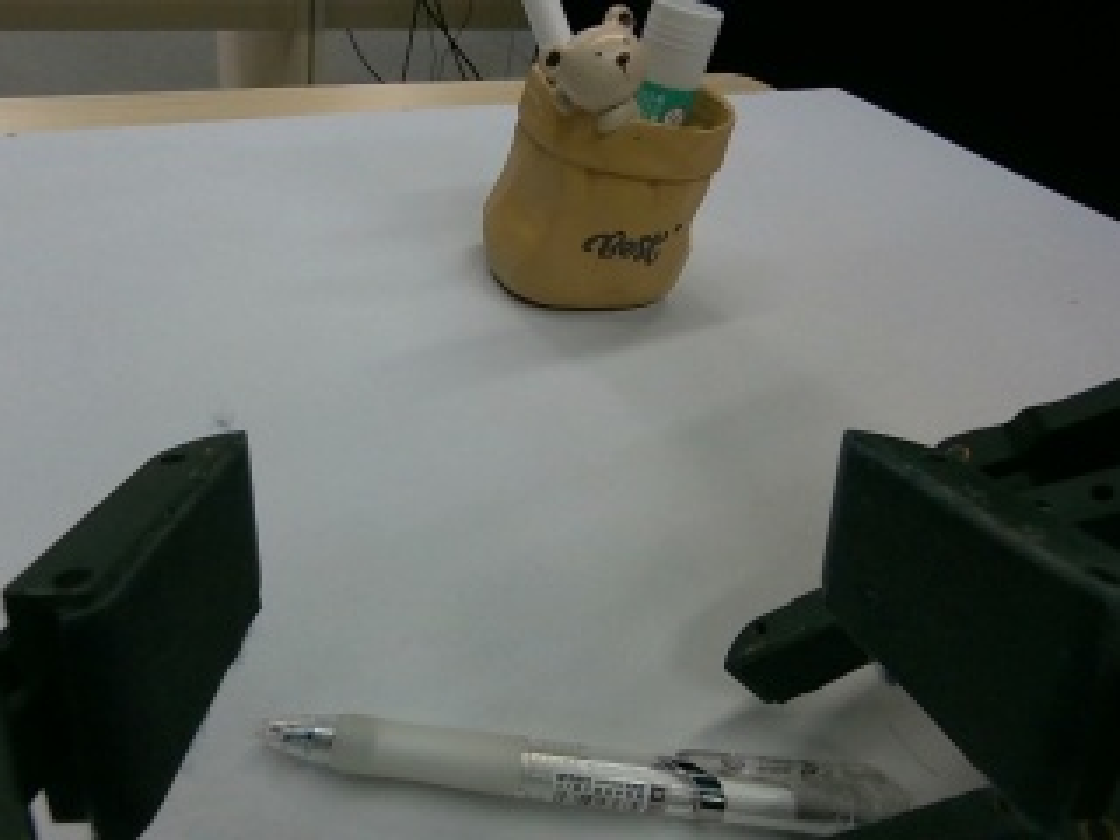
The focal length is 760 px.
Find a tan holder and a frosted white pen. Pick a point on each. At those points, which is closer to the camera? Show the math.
Tan holder: pixel (600, 194), depth ~ 26.7 cm
Frosted white pen: pixel (813, 796), depth ~ 16.1 cm
Compare the depths: 16.1 < 26.7
Answer: frosted white pen
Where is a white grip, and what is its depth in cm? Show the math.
Location: (460, 761)
Edge pixels: (336, 741), (520, 767)
Size in pixels = sqrt((520 - 336)**2 + (767 - 741)**2) = 186 px
Actual size ~ 3.8 cm
Depth = focal length * actual size / size in pixels = 760 * 3.8 / 186 = 15.5 cm
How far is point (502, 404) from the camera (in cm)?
25.4
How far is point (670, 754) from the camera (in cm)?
17.1
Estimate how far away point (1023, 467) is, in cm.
15.7
